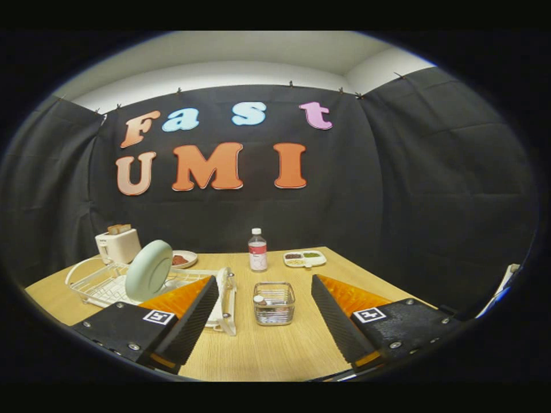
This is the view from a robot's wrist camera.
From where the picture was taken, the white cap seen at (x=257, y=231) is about 60 cm away.
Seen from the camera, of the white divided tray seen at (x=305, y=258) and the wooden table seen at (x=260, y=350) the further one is the white divided tray.
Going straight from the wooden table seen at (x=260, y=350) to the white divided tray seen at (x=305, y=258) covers 50 cm.
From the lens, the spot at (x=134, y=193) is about 75 cm away.
